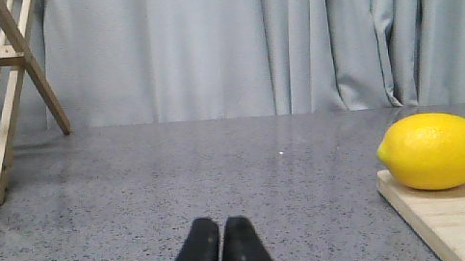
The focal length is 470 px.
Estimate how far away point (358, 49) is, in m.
0.75
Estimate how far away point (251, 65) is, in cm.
76.2
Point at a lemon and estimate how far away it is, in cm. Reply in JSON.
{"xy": [429, 150], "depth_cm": 37.3}
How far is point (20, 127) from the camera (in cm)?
76.7
